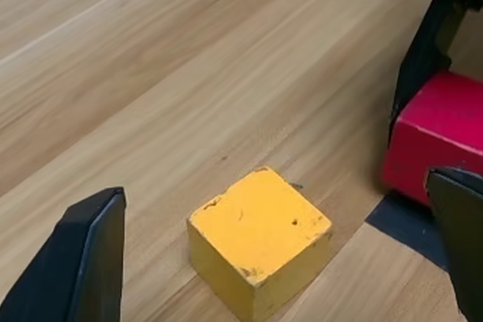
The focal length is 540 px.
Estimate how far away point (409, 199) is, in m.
0.25
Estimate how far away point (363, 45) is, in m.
0.32
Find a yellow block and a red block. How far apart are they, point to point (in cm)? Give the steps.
Yellow block: at (257, 239), depth ≈ 19.5 cm
Red block: at (461, 122), depth ≈ 21.5 cm
Offset across the image ≈ 9.4 cm
Depth offset = 21.5 − 19.5 = 2.0 cm
Total distance = √(offset across the image² + depth offset²) = √(9.4² + 2.0²) = 9.6 cm
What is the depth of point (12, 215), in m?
0.25
